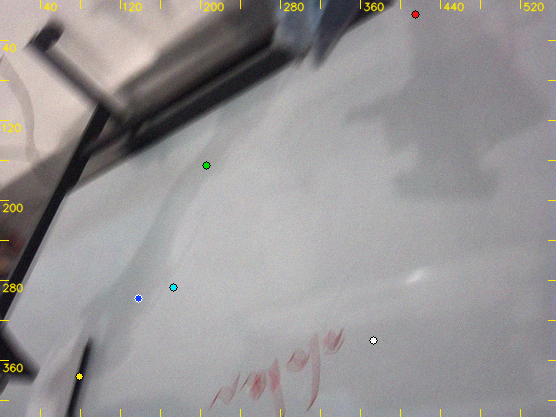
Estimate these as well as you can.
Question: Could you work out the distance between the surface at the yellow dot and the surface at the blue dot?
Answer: 0.111 m.

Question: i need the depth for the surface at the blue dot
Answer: 0.486 m.

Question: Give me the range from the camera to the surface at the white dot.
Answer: 0.287 m.

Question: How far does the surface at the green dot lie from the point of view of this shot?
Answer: 0.561 m.

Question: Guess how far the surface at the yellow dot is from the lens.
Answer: 0.470 m.

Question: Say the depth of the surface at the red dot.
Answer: 0.458 m.

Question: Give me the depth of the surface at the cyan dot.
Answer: 0.456 m.

